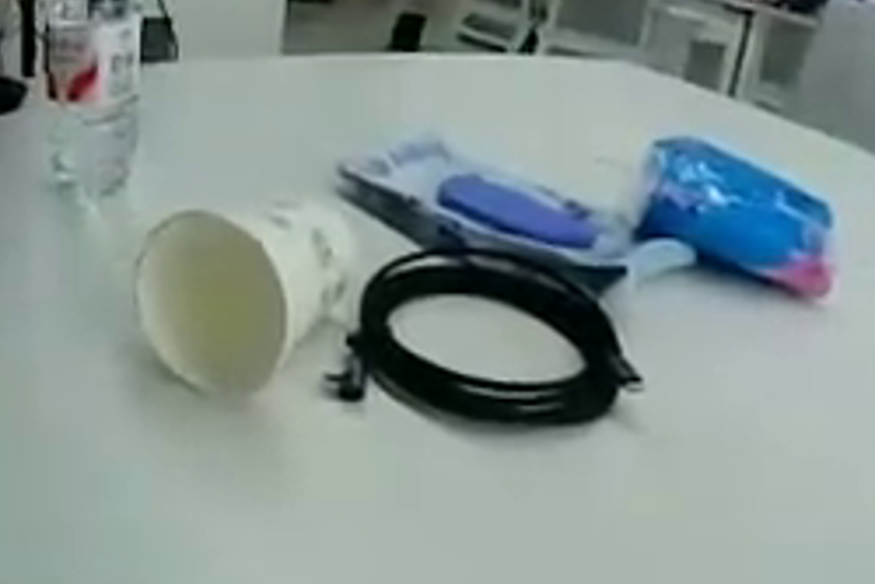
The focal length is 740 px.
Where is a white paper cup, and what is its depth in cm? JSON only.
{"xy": [232, 281], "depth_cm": 26.9}
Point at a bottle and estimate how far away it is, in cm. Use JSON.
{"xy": [92, 36], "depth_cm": 38.5}
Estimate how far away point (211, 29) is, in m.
1.96
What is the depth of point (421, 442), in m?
0.27
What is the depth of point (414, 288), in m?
0.37
